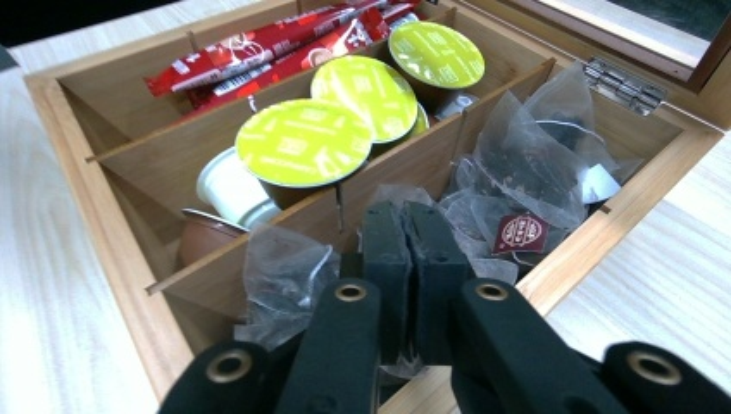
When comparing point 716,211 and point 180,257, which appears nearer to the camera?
point 180,257

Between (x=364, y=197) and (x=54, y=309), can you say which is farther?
(x=54, y=309)

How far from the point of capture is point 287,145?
0.471 feet

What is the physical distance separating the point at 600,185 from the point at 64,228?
28.3cm

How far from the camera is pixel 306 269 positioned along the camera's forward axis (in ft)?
0.410

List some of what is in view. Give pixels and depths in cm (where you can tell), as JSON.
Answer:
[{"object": "clear tea bags", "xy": [516, 171]}, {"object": "tea bag", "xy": [285, 276], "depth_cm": 12.5}]

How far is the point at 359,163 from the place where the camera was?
0.141 m

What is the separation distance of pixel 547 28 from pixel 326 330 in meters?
0.204

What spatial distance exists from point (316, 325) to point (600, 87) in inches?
7.44

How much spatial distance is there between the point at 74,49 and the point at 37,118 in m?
0.093

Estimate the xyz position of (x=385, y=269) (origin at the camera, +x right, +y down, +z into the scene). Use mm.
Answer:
(4, 13, 78)

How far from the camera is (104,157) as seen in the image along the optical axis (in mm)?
148

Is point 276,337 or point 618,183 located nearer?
point 276,337

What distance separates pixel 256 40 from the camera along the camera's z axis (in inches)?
7.65

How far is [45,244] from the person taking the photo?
8.25 inches

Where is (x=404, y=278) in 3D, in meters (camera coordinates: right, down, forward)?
(0.008, 0.015, 0.078)

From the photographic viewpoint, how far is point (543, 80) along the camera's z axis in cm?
19.6

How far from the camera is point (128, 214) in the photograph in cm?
14.0
